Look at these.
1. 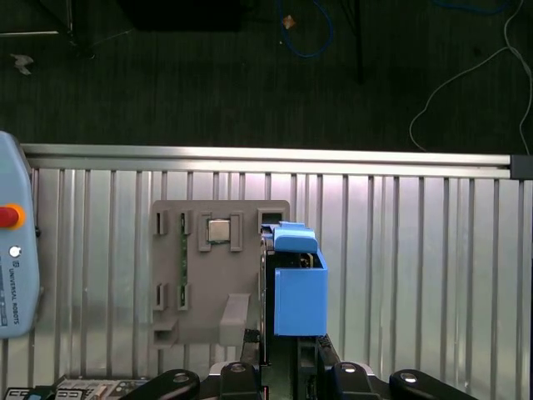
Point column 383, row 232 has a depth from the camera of 0.508 m.
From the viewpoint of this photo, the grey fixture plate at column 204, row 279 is 0.494 m away.
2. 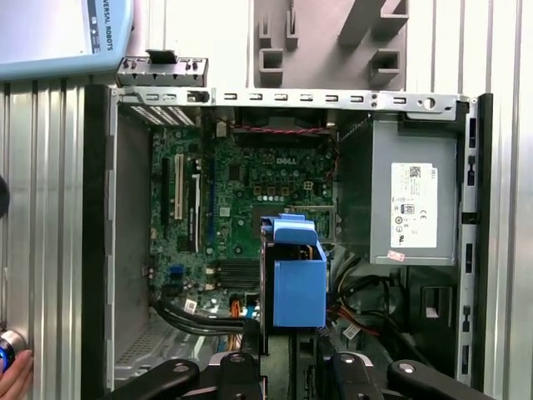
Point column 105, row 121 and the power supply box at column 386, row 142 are 0.253 m apart.
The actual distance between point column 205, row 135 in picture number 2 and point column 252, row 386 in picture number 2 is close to 0.327 m.
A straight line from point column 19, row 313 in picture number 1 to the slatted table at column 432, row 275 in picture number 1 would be 0.612 m long.
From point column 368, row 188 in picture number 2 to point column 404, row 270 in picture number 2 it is 0.200 m.
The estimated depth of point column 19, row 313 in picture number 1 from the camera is 0.463 m.
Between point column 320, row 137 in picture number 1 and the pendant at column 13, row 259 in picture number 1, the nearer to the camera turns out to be the pendant at column 13, row 259 in picture number 1.
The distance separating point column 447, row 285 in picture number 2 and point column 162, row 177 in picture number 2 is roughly 0.352 m.
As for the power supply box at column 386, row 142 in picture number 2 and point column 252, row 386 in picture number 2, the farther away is the power supply box at column 386, row 142 in picture number 2.
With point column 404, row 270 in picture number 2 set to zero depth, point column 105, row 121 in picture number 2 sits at -0.163 m.
